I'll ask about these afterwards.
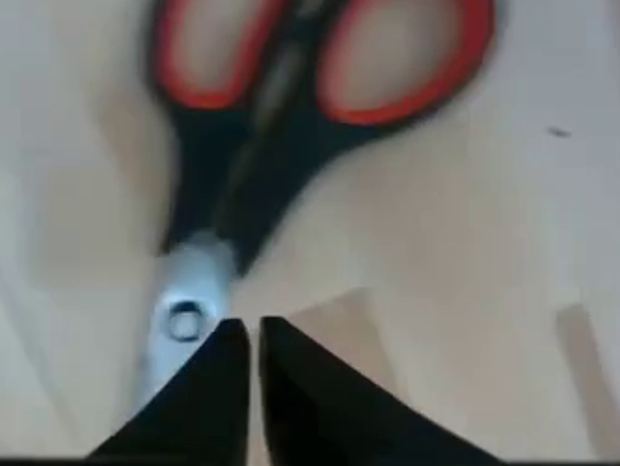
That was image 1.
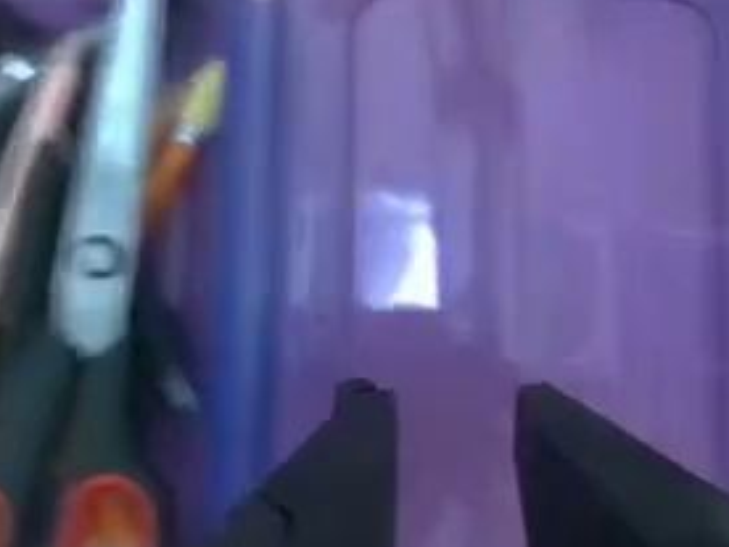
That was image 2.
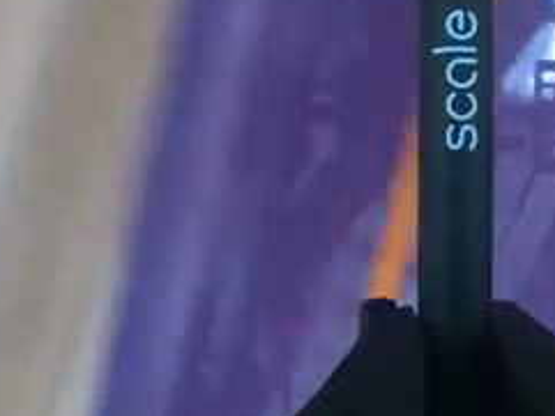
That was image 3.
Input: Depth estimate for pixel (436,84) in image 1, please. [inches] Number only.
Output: 6.0
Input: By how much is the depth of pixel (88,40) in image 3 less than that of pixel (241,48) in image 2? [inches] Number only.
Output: 1.5
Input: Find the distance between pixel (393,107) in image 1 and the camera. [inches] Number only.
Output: 6.0
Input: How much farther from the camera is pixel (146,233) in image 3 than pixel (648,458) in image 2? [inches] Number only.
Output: 5.3
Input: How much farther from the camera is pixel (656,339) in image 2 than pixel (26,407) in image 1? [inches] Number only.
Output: 2.8
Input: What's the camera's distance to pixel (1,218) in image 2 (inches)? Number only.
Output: 8.8
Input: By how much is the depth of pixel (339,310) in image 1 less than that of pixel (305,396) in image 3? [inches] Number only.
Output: 2.2
